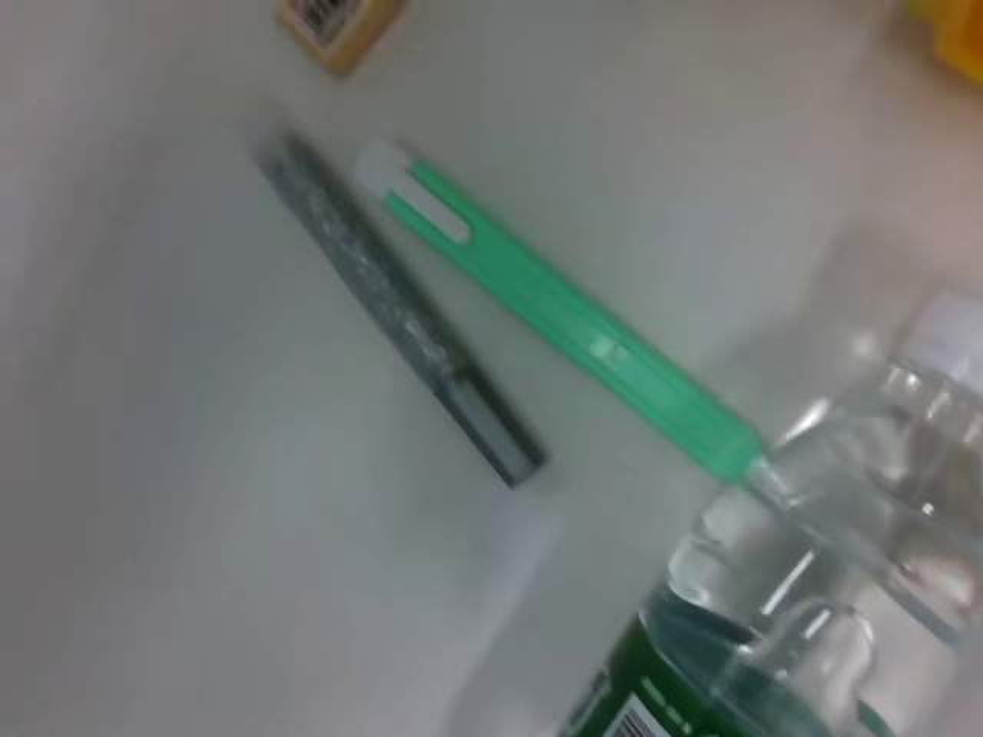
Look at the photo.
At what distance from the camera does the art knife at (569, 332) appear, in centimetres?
23
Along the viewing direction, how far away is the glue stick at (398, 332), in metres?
0.24
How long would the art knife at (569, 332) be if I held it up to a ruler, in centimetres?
12
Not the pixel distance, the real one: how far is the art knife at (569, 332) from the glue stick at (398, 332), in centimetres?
4
